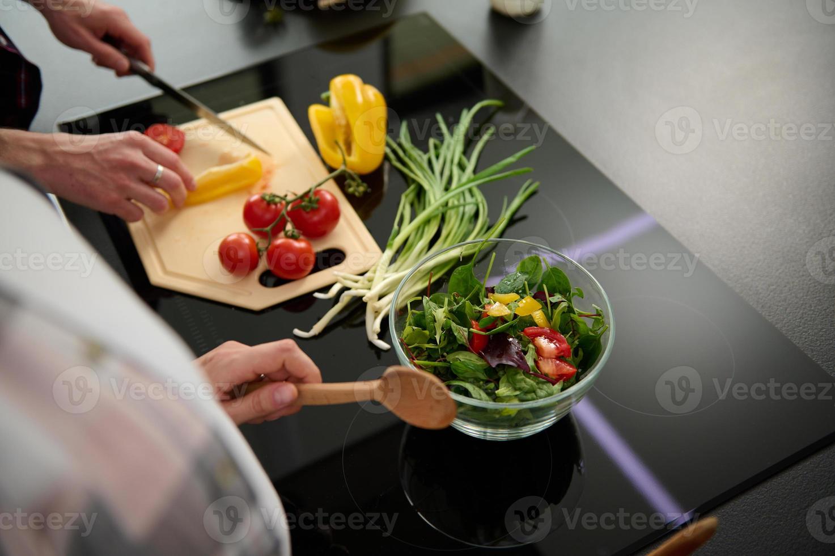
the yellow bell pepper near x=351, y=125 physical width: 3.4in
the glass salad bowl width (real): 7.6in
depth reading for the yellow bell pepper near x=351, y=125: 46.7in
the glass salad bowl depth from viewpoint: 40.6in
